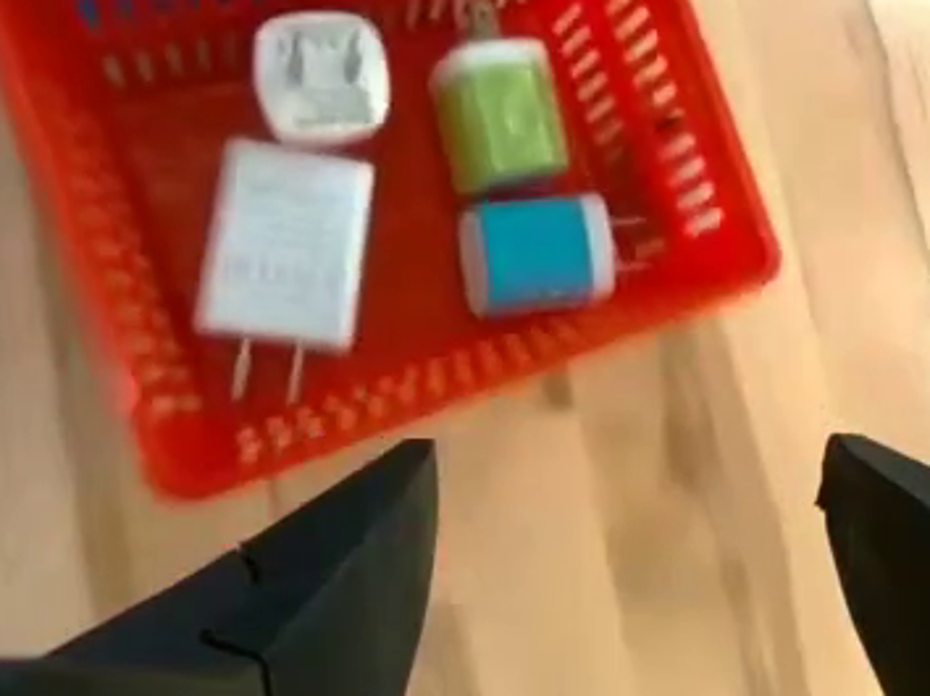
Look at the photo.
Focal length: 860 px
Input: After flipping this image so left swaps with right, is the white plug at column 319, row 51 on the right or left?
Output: right
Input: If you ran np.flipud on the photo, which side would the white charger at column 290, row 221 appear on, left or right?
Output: left
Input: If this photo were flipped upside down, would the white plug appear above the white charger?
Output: no
